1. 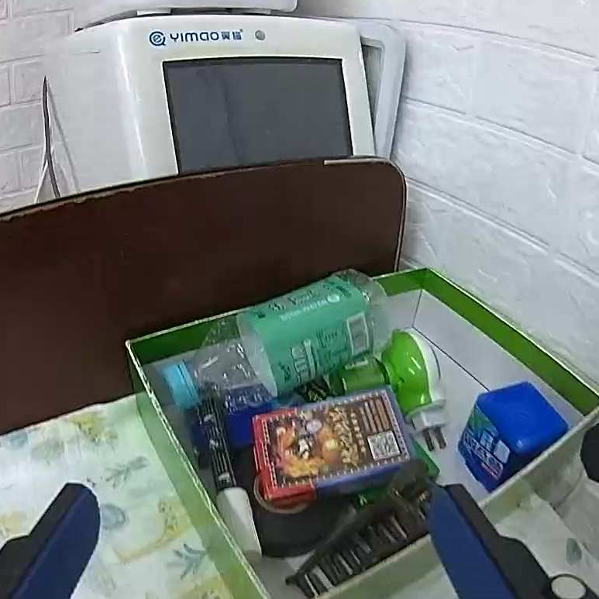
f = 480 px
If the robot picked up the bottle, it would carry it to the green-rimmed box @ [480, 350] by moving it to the right in the frame.
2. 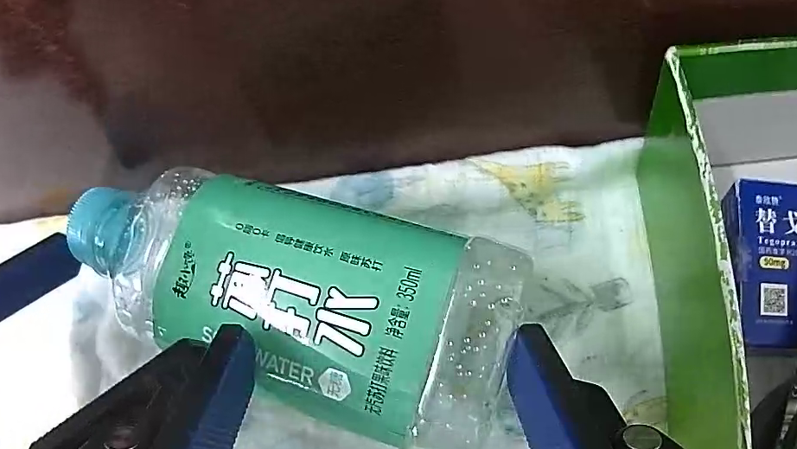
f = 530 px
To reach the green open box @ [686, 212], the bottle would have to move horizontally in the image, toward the right.
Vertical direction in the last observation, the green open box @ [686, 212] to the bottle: down.
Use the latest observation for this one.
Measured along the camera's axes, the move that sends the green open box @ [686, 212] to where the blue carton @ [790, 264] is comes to 5cm to the right, 2cm down and 1cm forward.
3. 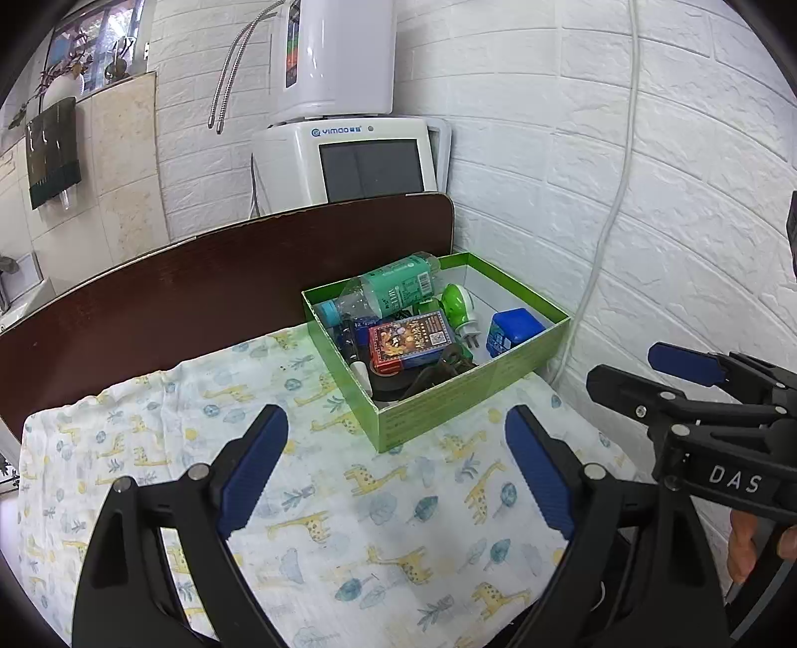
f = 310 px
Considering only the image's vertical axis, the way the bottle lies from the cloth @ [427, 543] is up.
